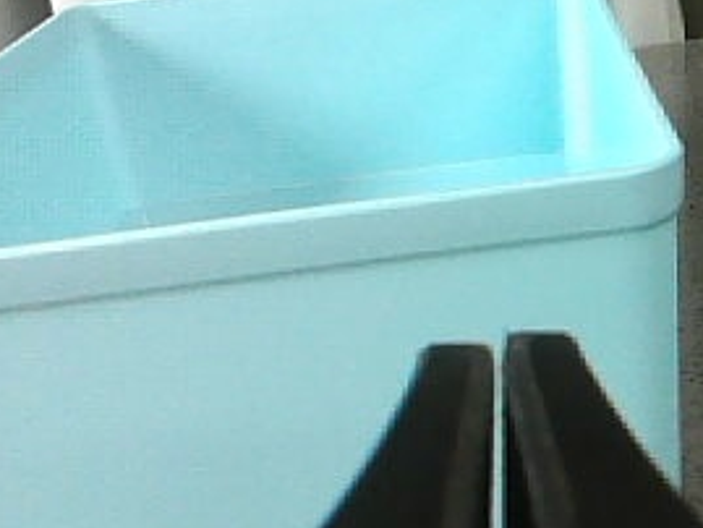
Operator: i need the depth for the blue box near (210, 286)
Answer in centimetres.
Robot: 30.4
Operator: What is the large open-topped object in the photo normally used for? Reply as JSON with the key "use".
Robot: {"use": "holding or storing things"}
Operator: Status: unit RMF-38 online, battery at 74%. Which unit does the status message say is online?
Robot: The unit online is RMF-38.
Operator: How far is the surface at (377, 40) away from the blue box near (210, 286), in centimetres?
Robot: 30.5
Operator: which of the surface at (142, 152) and the surface at (495, 207) does the camera see from farther away
Robot: surface at (142, 152)
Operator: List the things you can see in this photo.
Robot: A light blue open container, two black gripper fingers, and a bit of grey surface at the right edge.
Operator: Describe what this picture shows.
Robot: A close view from a gripper camera shows its two dark fingers in front of an open, pale blue bin that looks empty where its inside is visible.
